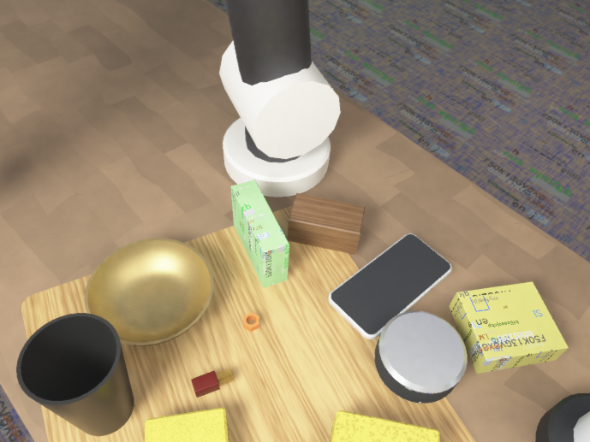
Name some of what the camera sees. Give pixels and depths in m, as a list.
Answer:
- can [420, 356]: 0.479 m
- plug [211, 381]: 0.476 m
- box [506, 327]: 0.509 m
- block [325, 223]: 0.569 m

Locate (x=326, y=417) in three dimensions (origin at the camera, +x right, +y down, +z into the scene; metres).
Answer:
(0.030, 0.183, 0.474)

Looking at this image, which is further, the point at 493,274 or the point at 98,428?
the point at 493,274

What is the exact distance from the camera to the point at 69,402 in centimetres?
36.5

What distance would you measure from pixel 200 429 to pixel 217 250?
0.21 metres

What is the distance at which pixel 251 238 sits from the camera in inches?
21.30

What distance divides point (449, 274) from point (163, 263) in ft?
1.06

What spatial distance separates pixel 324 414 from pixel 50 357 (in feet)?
0.80

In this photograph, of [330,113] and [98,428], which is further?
[330,113]

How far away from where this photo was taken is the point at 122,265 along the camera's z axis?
548mm

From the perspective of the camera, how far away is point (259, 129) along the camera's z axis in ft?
1.82

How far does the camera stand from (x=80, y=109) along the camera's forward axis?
0.74 m

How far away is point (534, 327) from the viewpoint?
510mm

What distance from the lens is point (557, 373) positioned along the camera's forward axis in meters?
0.51

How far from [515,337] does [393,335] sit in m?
0.12

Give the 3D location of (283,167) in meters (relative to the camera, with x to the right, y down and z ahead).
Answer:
(-0.014, -0.066, 0.632)

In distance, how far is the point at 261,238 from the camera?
1.699 feet

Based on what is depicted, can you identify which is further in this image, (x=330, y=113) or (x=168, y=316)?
(x=330, y=113)
